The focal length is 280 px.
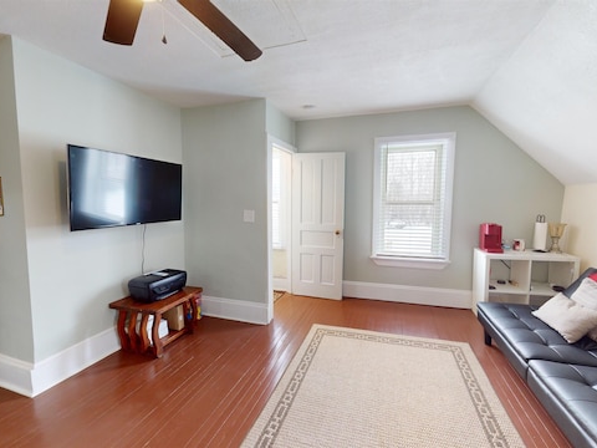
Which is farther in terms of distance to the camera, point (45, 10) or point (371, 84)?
point (371, 84)

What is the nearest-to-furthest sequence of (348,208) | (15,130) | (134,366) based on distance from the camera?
(15,130) → (134,366) → (348,208)

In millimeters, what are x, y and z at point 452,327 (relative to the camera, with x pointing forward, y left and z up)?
(2882, -1641, -1103)

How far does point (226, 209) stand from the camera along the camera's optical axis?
3163mm

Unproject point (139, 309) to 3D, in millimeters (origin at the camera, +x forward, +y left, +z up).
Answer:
(2399, 1324, -717)

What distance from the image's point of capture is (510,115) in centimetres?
267

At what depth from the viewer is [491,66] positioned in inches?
87.2

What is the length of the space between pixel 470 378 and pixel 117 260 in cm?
311

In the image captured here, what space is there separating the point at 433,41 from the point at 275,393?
8.75ft

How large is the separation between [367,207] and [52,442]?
3.44 meters

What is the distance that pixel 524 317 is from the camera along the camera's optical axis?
2196 millimetres

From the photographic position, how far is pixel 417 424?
1643 millimetres

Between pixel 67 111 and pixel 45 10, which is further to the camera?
pixel 67 111

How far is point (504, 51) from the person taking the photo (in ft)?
6.48

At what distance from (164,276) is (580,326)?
3.32 metres

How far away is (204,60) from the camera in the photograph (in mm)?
2135

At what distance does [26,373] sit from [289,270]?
8.82ft

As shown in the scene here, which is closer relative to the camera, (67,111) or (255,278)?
(67,111)

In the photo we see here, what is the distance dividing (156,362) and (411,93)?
3493mm

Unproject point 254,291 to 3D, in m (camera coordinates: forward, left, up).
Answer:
(3.12, 0.48, -0.76)

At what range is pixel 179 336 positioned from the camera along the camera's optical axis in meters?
2.81

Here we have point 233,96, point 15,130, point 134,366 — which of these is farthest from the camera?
point 233,96

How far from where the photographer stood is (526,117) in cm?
251
